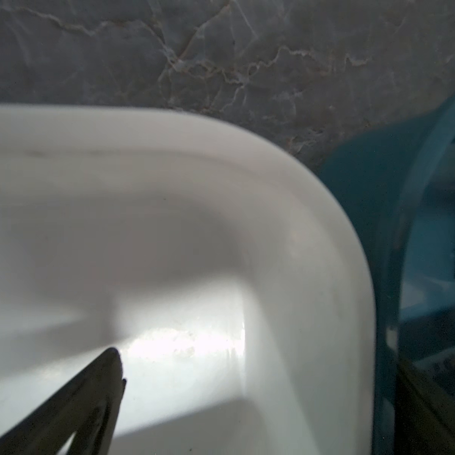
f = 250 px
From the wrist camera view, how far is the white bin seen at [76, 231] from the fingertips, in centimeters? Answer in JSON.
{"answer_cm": 7.8}

